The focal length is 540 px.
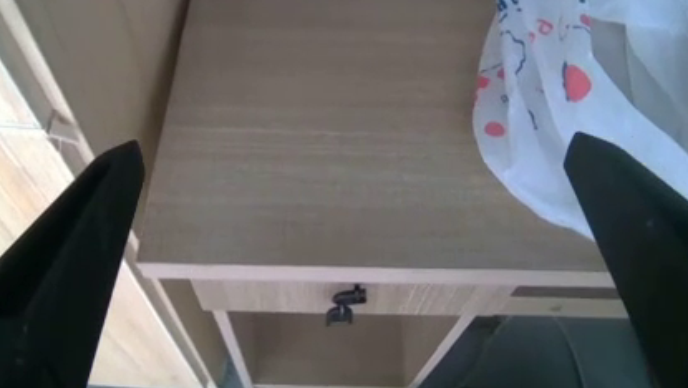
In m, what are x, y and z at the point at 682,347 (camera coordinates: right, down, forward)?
(0.055, 0.025, 0.096)

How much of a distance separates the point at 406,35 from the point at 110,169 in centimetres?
49.1

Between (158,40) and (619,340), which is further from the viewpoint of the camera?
(619,340)

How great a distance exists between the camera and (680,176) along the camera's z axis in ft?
1.26

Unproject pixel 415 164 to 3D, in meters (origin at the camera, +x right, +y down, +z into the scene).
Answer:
(0.058, -0.024, 0.476)

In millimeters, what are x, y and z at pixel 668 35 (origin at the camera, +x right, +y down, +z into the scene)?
(306, -151, 545)

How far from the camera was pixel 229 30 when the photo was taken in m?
0.54

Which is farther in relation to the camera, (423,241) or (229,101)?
(229,101)

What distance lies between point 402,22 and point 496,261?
0.27m

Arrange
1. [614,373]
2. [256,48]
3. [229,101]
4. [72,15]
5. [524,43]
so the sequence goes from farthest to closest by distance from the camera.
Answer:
[614,373], [256,48], [229,101], [524,43], [72,15]

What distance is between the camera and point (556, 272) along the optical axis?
43.5 cm

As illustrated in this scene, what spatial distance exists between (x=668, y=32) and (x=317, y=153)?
0.36 meters

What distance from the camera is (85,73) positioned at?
0.36m

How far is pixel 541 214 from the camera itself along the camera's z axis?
1.401 ft

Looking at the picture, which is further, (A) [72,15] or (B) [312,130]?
(B) [312,130]

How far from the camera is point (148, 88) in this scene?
1.596ft

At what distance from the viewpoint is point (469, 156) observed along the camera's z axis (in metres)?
0.49

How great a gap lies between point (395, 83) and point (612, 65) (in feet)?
0.70

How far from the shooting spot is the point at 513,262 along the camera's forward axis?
0.43m

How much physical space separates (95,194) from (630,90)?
54.2cm

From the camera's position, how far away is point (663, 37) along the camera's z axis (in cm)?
54.6

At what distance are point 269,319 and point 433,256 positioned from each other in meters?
0.63

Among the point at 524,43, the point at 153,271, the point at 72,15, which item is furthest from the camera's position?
the point at 524,43
